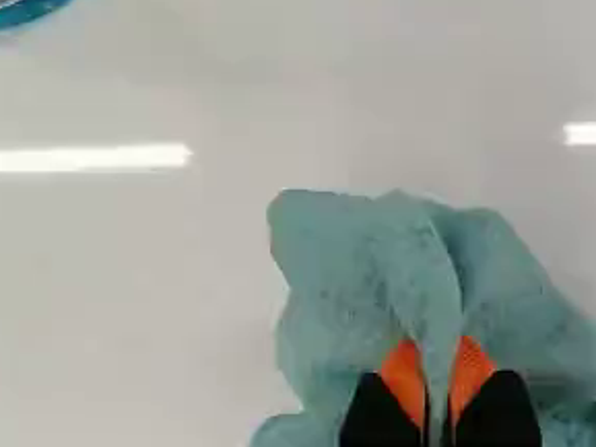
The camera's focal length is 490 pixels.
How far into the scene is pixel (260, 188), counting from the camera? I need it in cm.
36.1 cm
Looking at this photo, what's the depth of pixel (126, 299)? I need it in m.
0.360 m
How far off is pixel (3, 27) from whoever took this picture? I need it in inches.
17.2 in
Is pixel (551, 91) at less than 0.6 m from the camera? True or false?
True
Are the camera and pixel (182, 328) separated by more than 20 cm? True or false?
True
